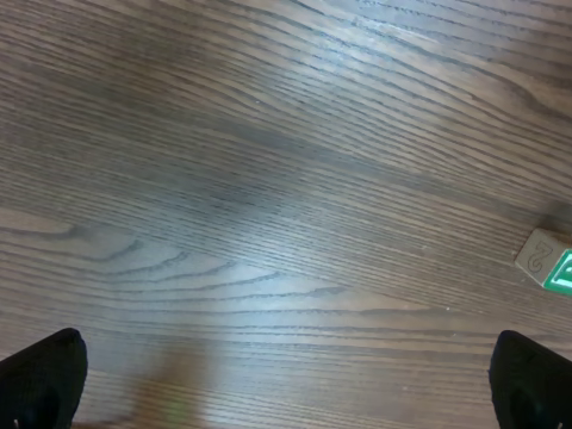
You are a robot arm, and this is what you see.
Question: How far away from the viewer does the pale block near column 558, row 262 sit?
Answer: 238 mm

Question: how far away is the pale block near column 558, row 262 from the spot at column 374, row 260
Answer: 111 mm

Question: What's the depth of the brown wooden table near column 259, row 179 in this frame?
Answer: 236 mm

